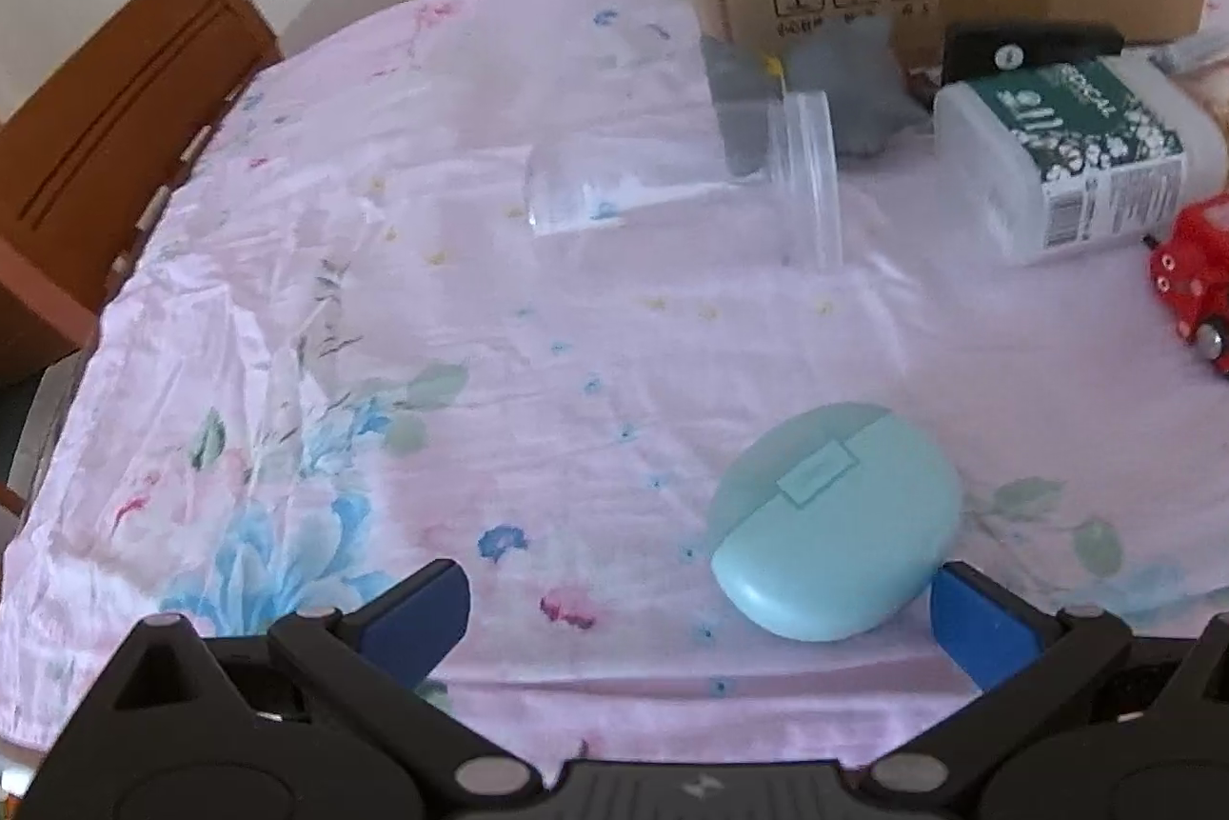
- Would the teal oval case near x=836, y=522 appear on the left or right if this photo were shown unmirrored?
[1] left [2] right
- [2] right
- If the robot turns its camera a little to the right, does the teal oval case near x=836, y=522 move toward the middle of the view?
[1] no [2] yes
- [2] yes
